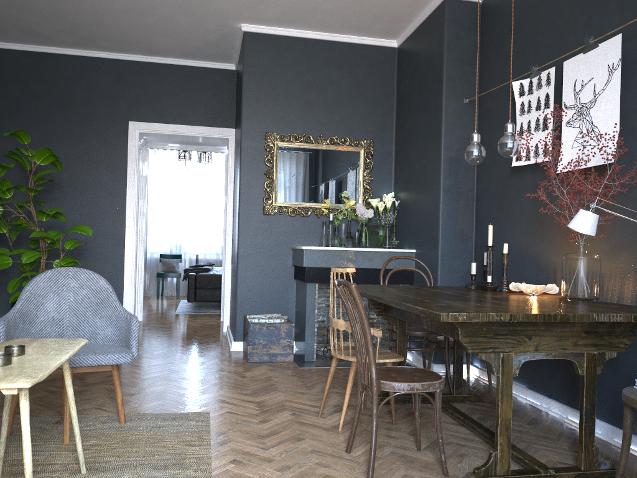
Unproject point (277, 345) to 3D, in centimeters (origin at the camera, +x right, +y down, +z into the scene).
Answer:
(-34, 81, 457)

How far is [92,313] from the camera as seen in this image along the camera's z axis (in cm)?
298

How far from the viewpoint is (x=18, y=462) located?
2.34 metres

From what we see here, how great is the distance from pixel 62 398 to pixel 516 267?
2.92 m

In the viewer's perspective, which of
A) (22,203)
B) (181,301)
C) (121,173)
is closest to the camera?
(22,203)

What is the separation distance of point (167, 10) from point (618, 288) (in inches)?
164

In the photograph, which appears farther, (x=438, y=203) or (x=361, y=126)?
(x=361, y=126)

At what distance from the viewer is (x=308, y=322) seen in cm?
466

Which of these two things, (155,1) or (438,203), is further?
(155,1)

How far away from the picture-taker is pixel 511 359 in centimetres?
225

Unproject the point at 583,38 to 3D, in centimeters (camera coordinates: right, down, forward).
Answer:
(152, -120, 317)

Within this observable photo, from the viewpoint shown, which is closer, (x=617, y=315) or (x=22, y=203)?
(x=617, y=315)

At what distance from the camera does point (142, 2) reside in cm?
467

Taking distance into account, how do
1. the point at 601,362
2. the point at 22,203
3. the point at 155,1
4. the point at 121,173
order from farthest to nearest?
the point at 121,173, the point at 22,203, the point at 155,1, the point at 601,362

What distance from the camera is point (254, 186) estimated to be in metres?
5.12

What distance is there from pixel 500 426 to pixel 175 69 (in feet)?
17.2

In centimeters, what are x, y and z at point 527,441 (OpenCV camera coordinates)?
(106, 98, 280)

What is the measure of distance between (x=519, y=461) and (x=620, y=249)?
1219mm

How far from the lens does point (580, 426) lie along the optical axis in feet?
7.66

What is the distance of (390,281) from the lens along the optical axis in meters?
4.78

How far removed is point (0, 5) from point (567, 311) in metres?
5.16

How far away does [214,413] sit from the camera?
312cm

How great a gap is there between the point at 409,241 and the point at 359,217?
558 millimetres
